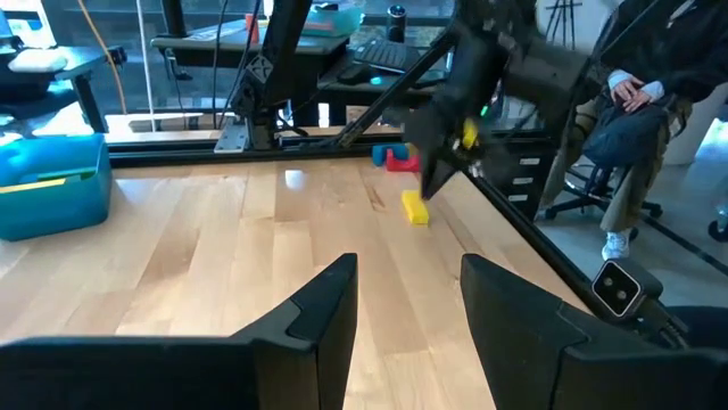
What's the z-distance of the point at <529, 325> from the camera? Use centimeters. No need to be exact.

7

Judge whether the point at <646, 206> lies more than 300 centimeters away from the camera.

No.

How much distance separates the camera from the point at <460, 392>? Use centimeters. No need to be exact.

30

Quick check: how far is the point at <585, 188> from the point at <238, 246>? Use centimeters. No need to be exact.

218

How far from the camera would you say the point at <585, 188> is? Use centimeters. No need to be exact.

210

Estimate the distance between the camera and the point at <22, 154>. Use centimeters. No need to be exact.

55

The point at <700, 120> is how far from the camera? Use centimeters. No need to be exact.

258

